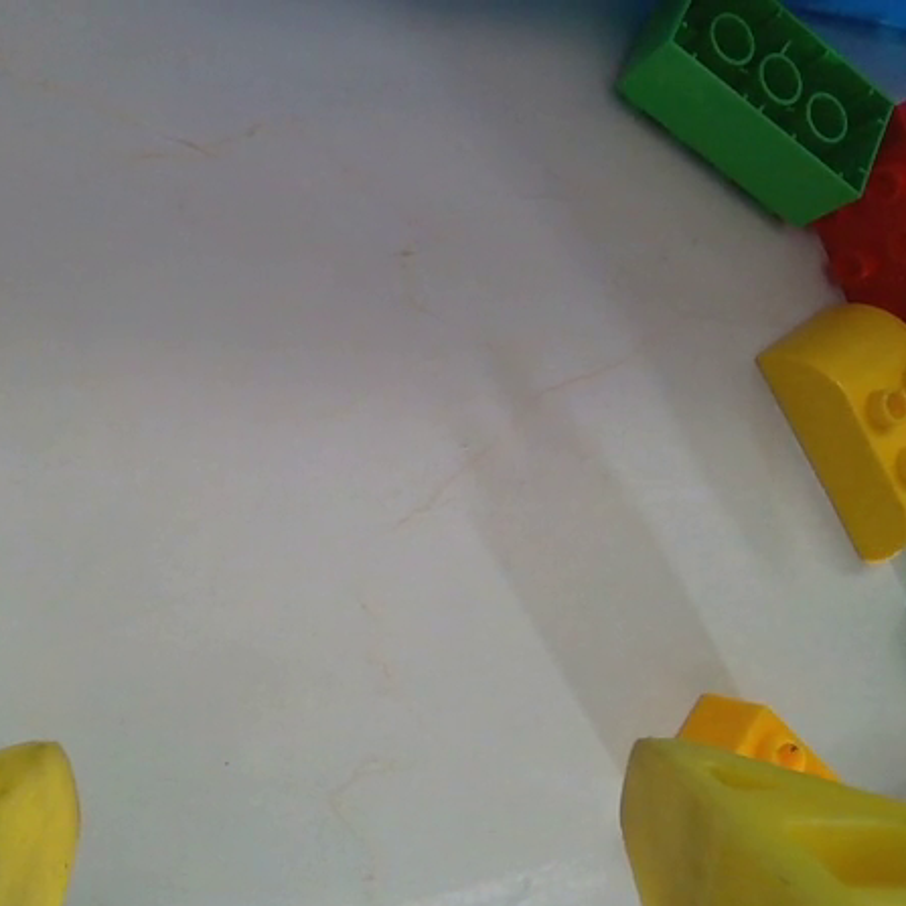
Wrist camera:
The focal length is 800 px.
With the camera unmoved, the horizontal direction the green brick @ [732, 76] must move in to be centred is left.
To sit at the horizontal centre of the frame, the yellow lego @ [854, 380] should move left.
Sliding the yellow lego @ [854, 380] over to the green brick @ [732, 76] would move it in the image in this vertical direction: up.
